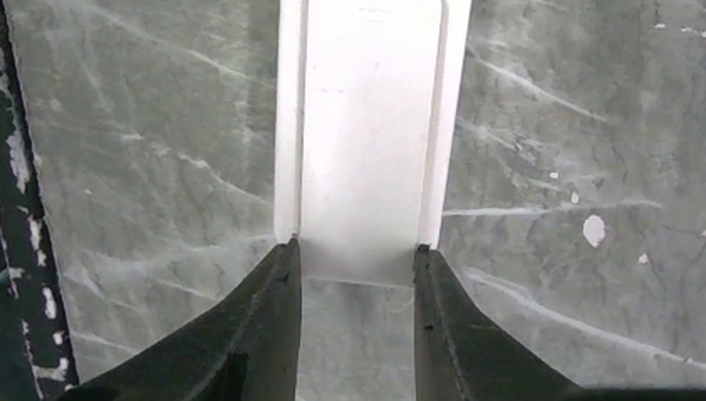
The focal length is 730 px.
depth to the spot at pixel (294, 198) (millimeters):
148
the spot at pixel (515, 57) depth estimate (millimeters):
156
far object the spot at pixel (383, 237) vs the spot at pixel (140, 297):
spot at pixel (140, 297)
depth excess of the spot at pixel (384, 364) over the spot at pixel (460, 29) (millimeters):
65
